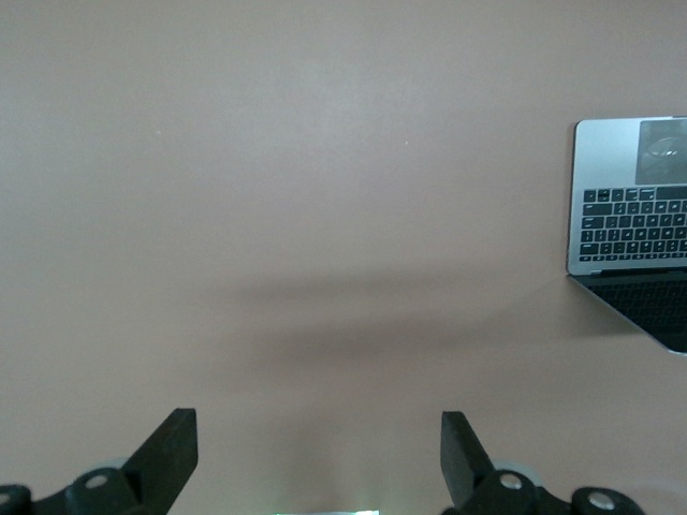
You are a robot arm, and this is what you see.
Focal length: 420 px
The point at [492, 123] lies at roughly 55.2 cm from the camera.
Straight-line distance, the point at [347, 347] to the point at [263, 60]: 40.5 cm.
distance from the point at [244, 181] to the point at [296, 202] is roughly 7.6 cm
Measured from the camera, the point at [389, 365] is 61.4 cm away.
